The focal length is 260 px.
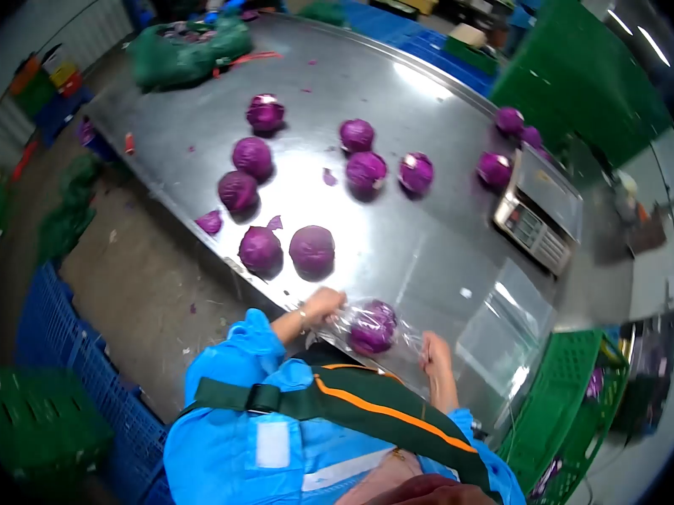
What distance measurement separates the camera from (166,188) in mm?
678

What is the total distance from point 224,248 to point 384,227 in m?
0.43

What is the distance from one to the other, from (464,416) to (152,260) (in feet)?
6.14

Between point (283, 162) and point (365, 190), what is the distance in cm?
25.8

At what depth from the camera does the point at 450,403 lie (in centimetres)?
40.2

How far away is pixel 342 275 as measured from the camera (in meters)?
0.64

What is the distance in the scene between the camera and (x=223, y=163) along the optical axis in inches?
28.08

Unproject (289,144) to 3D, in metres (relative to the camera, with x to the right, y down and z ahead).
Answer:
(-0.147, -0.330, 0.738)

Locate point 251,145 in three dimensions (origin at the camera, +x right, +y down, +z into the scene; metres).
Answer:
(-0.227, -0.281, 0.618)

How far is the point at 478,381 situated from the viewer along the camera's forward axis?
58.0 cm

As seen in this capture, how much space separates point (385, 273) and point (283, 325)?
1.030ft

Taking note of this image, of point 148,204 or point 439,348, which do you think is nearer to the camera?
point 439,348

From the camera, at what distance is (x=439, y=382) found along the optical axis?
1.433 ft

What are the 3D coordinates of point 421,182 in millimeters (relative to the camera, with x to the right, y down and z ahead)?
(225, -183, 644)

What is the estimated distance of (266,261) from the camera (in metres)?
0.57

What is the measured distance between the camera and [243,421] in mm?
177

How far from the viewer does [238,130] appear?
0.76m

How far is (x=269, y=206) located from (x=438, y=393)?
0.63 meters

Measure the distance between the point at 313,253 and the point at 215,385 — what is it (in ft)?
1.18
